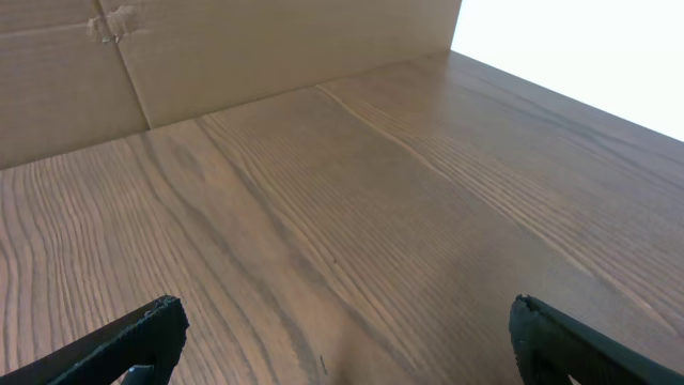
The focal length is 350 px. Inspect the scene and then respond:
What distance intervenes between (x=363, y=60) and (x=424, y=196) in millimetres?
340

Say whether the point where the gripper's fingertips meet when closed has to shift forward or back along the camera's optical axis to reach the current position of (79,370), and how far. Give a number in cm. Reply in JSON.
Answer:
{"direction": "back", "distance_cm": 3.6}

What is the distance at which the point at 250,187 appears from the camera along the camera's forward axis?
0.373 m

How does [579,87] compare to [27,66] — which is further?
[579,87]

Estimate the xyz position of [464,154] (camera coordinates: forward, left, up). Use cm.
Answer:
(43.7, -15.1, 4.9)

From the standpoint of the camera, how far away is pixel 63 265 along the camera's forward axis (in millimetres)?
288

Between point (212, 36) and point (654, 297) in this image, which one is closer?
point (654, 297)

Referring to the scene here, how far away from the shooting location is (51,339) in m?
0.242

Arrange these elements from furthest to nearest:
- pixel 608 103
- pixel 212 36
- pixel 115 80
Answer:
pixel 608 103 → pixel 212 36 → pixel 115 80

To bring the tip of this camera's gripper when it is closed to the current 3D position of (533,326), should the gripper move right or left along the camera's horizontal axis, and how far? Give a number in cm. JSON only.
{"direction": "right", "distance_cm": 4.7}

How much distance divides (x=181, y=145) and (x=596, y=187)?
49.6 cm

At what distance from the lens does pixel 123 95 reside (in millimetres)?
417

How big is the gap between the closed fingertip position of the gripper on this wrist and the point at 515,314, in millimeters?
47

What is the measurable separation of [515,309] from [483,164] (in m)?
0.357

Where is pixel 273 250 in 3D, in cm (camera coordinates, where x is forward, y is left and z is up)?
(30.9, 6.4, -5.1)

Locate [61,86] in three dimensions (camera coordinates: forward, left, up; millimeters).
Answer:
(375, 309, 117)

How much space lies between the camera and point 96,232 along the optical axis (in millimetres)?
316

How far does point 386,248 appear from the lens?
316 mm

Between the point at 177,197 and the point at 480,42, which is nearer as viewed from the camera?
the point at 177,197

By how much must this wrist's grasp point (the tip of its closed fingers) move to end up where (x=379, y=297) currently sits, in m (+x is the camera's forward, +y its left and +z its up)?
(0.182, -0.029, -0.050)

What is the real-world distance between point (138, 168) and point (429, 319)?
346mm

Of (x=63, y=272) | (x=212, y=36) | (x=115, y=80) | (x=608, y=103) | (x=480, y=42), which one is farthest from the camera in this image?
(x=480, y=42)

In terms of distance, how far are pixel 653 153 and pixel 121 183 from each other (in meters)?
0.660

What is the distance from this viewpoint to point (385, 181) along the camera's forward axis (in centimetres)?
38.9

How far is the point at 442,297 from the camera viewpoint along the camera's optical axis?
28.0cm

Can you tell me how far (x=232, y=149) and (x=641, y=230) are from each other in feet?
1.489

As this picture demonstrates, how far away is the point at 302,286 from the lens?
0.930 ft
